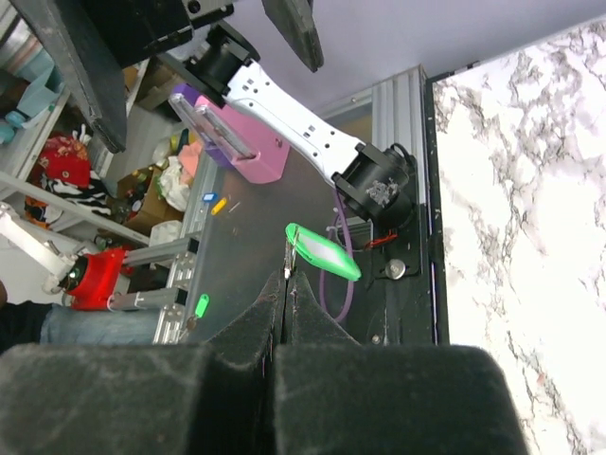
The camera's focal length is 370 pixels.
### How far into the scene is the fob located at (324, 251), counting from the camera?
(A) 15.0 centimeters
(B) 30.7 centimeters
A

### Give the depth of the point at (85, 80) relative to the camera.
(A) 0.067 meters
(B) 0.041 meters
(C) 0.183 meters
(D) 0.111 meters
D

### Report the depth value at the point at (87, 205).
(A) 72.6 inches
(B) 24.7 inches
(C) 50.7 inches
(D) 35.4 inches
A

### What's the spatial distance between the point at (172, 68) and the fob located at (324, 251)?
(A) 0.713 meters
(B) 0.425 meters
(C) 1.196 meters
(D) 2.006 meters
B

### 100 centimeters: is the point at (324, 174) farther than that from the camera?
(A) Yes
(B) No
B

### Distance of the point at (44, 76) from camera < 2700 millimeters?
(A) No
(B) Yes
B

